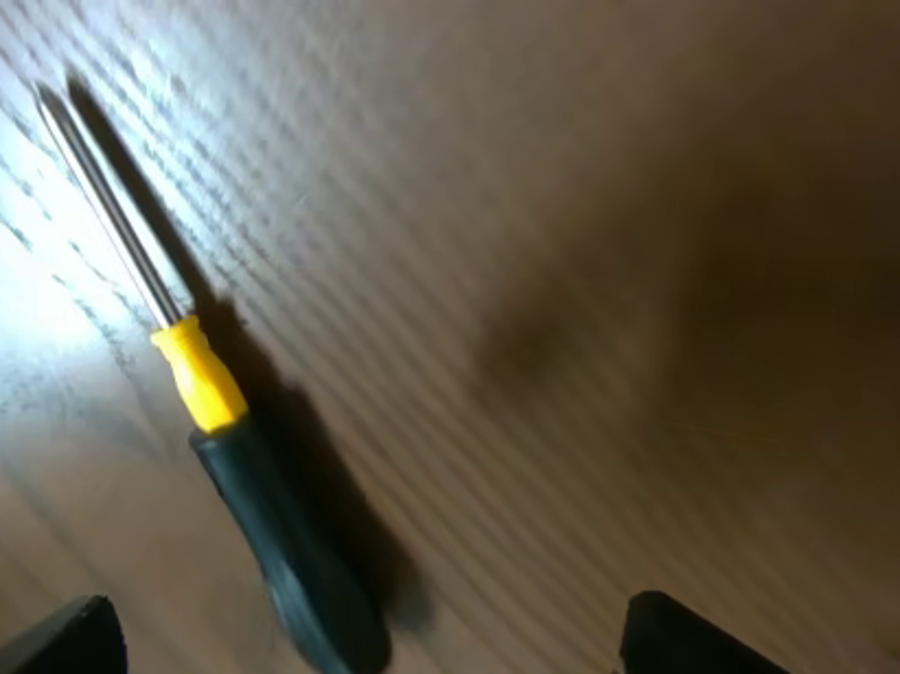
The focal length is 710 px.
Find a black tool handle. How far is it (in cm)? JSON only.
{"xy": [329, 611], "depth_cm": 16.7}
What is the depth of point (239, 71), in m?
0.126
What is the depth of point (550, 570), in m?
0.165
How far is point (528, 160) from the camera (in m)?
0.124
